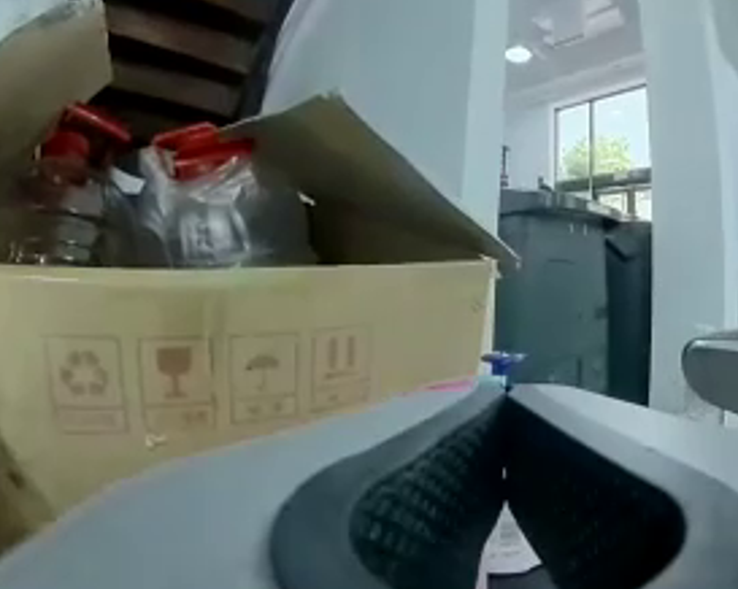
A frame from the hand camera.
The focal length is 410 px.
The depth of point [128, 22] is 143.3 cm.
Comparing point [417, 104] with point [663, 128], the object at greater depth is point [663, 128].
In this photo, of point [460, 193] and point [677, 136], the more distant one is point [677, 136].
